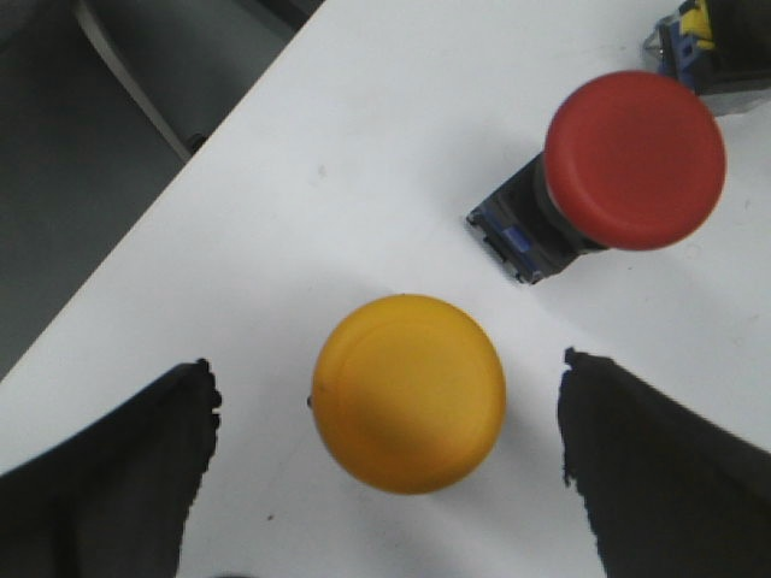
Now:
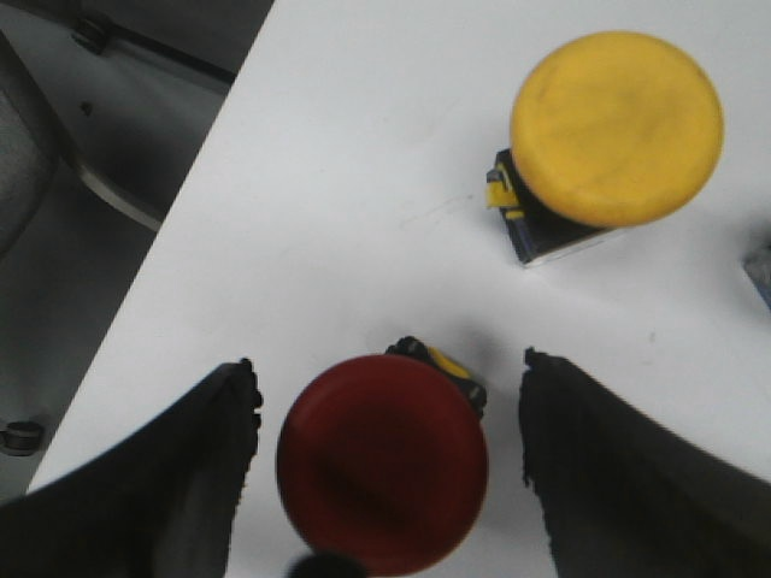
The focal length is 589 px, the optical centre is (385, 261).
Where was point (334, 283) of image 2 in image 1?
[384, 108]
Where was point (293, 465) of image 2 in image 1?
moved
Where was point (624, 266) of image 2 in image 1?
hidden
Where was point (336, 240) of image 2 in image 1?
[392, 70]
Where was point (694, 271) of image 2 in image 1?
hidden
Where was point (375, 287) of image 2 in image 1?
[420, 118]
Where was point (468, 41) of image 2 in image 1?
out of view
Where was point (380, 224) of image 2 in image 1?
[433, 65]
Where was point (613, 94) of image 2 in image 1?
out of view
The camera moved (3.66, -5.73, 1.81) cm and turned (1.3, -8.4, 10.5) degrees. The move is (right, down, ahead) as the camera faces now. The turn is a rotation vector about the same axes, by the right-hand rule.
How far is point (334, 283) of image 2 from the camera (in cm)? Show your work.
Match in image 1: (384, 108)
Lens distortion: small
Without the rotation = (384, 108) rotated by (-1.3, 8.4, -10.5) degrees = (443, 116)
Disparity in y = 116 - 283 = -167 px
Pixels from centre = 116 - 261 = -145 px
Depth = (focal length · move down - pixels from centre · move ahead) / disparity = (589 · (-5.73) - (-145) · 1.81) / (-167) = (-3374.97 - (-262.45)) / (-167) = -3112.52 / (-167) = 18.6 cm
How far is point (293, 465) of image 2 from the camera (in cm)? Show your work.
Match in image 1: it moved, so can't triangulate
Depth by eye ≈ 10.8 cm
